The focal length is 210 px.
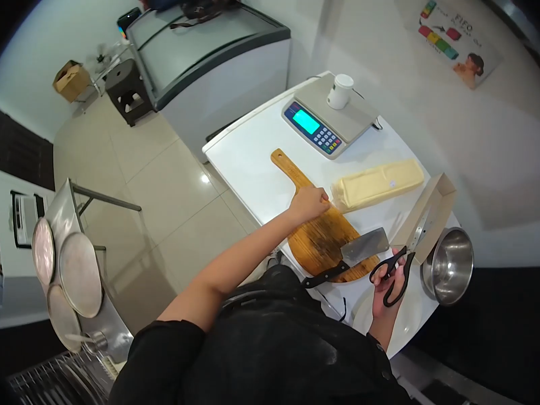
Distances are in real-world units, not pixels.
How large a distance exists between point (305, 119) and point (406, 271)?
468mm

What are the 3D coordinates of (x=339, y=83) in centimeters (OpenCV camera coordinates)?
(17.2, -30.5, 43.9)

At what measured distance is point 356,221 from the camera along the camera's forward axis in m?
0.550

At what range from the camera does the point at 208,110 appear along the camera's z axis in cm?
81.4

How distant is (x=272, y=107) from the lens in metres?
0.598

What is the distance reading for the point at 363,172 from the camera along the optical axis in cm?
48.7

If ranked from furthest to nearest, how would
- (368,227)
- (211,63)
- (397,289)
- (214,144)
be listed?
(211,63) → (214,144) → (368,227) → (397,289)

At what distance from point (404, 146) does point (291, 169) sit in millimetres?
414

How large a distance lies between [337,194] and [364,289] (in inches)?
10.51

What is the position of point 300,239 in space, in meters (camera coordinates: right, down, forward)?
(0.076, 0.093, 0.505)

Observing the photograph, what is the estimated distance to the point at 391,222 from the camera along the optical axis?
531mm

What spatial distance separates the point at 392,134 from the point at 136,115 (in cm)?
194.0

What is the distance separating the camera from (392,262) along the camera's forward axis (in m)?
0.328

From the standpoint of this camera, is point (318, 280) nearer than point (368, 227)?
Yes

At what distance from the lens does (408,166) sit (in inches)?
19.28

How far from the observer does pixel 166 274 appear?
125.4cm

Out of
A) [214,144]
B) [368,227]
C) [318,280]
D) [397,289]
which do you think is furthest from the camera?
[214,144]

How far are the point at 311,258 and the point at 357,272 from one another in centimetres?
13.2

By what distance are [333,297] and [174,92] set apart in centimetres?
93.4

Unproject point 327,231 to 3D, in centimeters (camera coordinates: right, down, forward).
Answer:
(14.5, 7.4, 51.1)

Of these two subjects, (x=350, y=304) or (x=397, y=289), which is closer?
(x=397, y=289)

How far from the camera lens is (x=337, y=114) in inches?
21.33
